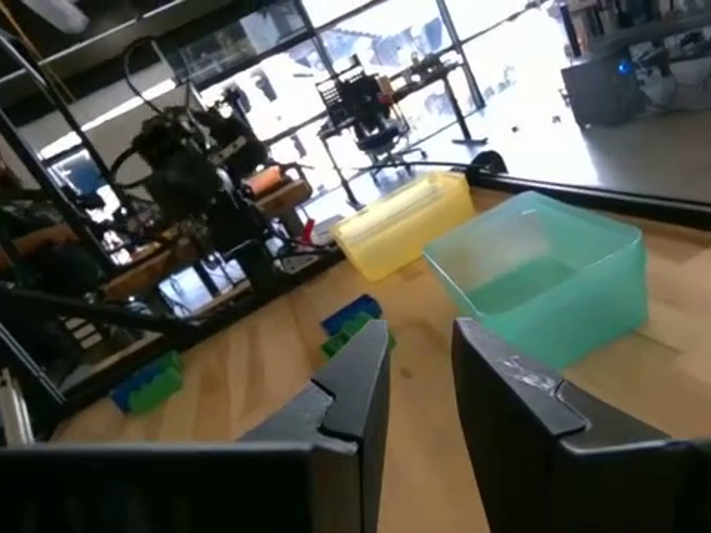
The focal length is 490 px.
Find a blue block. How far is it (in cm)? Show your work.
Position in the image: (366, 305)
Edge pixels: (325, 329), (377, 303)
Apparent size = sqrt((377 - 325)^2 + (329 - 303)^2) = 58 px
True size ≈ 6.4 cm
Depth = focal length * true size / apparent size = 490 * 6.4 / 58 = 54.1 cm
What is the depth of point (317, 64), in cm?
396.2
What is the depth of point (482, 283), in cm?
49.2
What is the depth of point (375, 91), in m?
3.754
